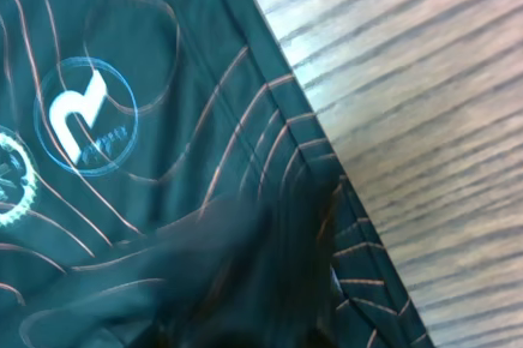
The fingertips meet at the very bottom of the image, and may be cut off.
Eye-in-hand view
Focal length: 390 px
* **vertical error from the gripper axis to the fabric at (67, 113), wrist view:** Up: 3.9 centimeters
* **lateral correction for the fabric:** Left: 6.7 centimeters
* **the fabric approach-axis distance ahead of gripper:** 8.8 centimeters
